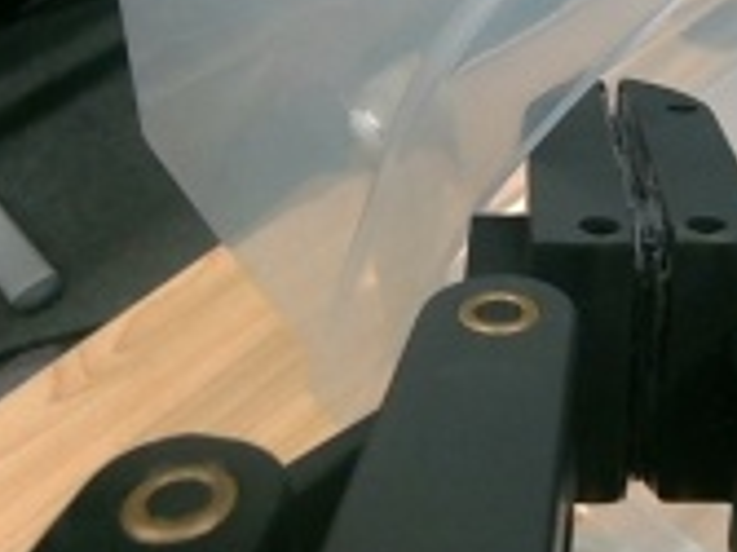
(1) quick q: the point at (673,205) under 20 cm from the cam?
[A] No
[B] Yes
Solution: [B] Yes
(2) Find the distance between the point at (275,381) and the camera.
[A] 72.9 cm
[B] 38.5 cm
Solution: [B] 38.5 cm
(3) Measure how far the point at (275,381) and the point at (68,461) are from each other.
[A] 7.9 cm
[B] 5.5 cm
Solution: [A] 7.9 cm
(4) What is the depth value of the point at (33,399)?
[A] 63.7 cm
[B] 99.4 cm
[C] 40.8 cm
Solution: [C] 40.8 cm
(5) I want to know how far the point at (68,461) is from the camera.
[A] 38.3 cm
[B] 183.5 cm
[C] 83.9 cm
Solution: [A] 38.3 cm
(6) Camera-to-point at (584,218) range?
[A] 14.1 cm
[B] 8.9 cm
[C] 22.2 cm
Solution: [B] 8.9 cm
